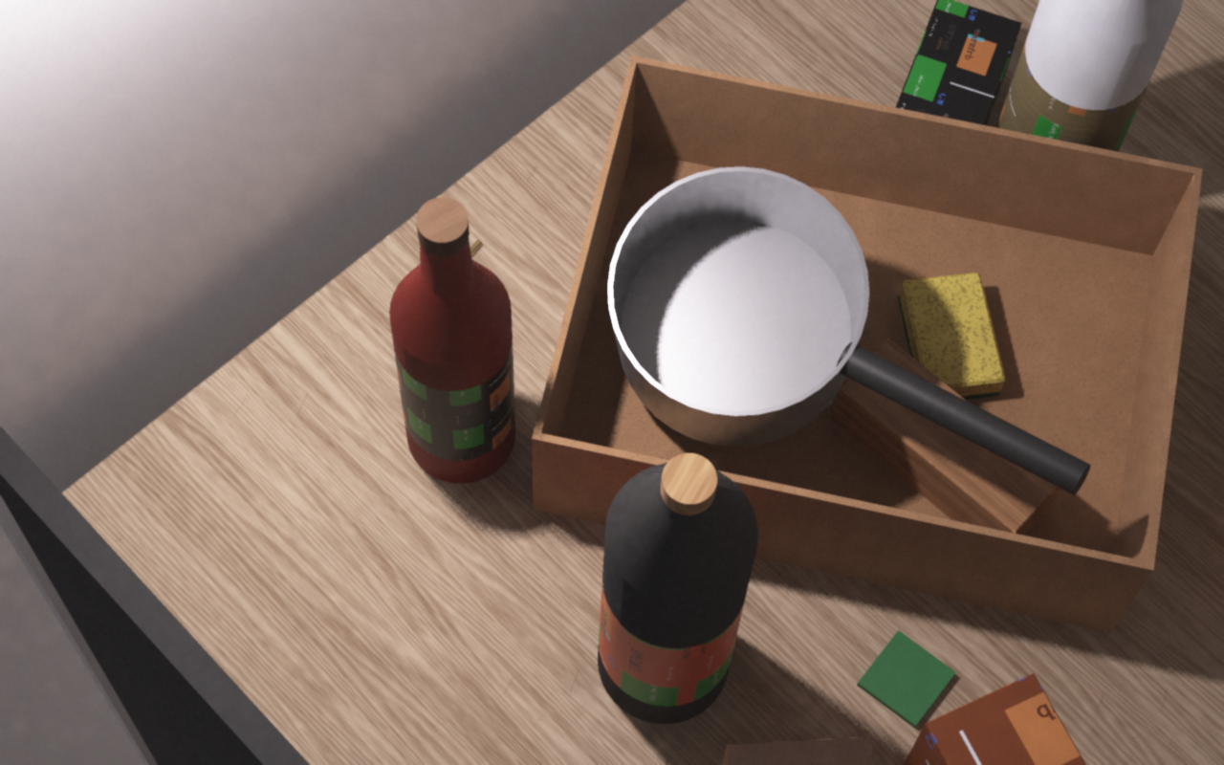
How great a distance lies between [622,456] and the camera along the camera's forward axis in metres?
1.41

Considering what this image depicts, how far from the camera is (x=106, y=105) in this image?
1331mm

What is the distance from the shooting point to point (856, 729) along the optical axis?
1.47 meters

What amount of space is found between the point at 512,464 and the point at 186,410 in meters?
0.23

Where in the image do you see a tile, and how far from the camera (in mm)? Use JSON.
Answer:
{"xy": [906, 679], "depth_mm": 1474}

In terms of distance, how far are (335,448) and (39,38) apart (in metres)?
0.41

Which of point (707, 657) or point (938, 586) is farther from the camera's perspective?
point (938, 586)

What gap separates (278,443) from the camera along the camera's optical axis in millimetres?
1543

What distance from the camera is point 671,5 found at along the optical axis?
1.83 m

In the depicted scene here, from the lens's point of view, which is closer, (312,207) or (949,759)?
(949,759)

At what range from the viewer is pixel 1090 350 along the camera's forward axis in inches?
62.46

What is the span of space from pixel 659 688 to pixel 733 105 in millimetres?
427

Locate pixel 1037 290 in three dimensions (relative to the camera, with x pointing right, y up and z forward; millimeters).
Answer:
(308, 67, 1607)

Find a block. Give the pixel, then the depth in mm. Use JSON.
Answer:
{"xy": [941, 456], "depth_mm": 1491}

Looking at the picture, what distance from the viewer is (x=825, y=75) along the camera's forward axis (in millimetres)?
1685

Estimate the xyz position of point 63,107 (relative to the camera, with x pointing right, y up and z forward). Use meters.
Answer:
(-0.321, 0.161, 1.300)

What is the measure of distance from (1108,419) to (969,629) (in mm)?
190

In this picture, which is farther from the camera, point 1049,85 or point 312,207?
point 312,207

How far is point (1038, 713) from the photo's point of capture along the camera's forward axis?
1261 millimetres
